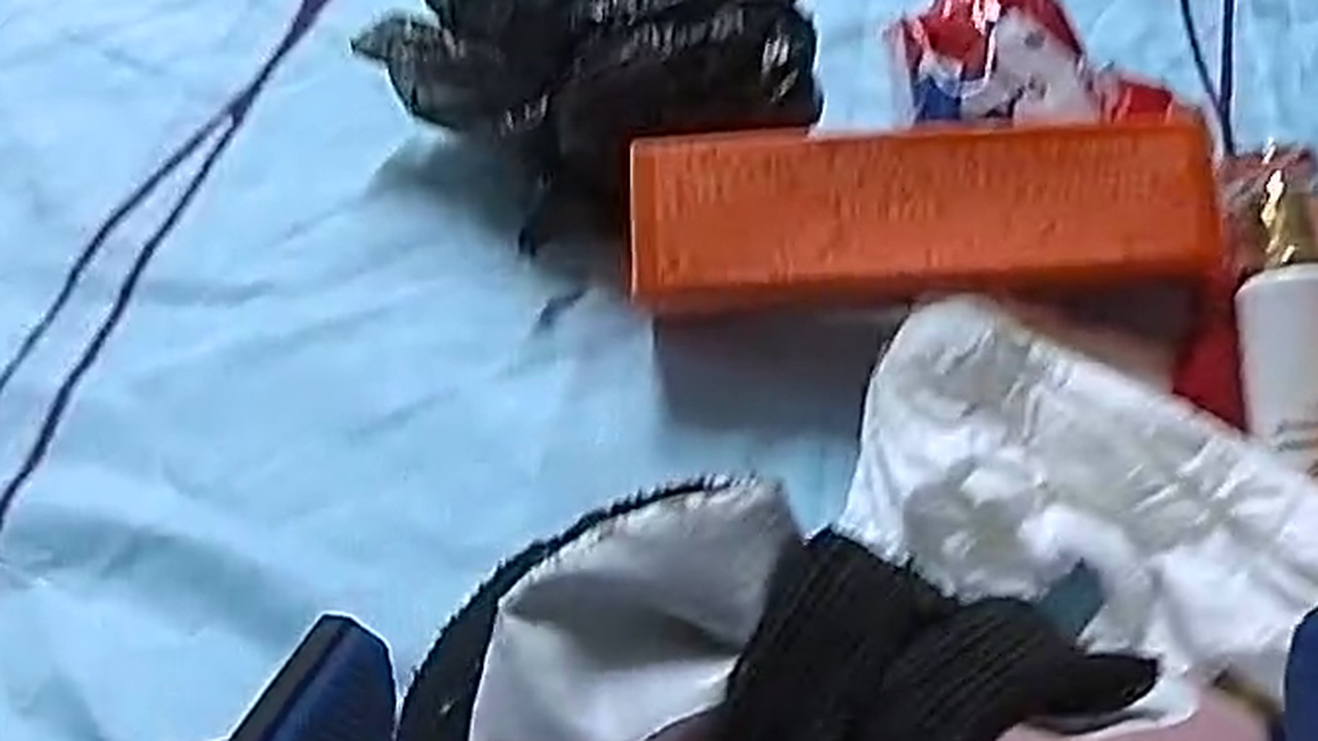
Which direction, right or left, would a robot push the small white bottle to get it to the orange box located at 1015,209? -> Left.
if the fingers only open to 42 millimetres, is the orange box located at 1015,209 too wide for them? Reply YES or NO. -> NO.
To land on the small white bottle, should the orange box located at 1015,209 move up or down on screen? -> Down.
